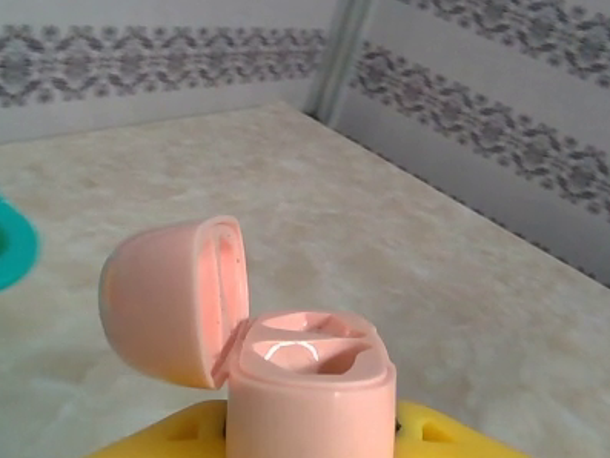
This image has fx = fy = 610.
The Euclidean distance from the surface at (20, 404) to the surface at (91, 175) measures 252 mm.
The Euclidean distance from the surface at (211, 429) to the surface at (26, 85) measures 507 mm.
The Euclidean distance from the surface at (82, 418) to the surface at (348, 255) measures 279 mm.
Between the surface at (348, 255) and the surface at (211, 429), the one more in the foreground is the surface at (211, 429).
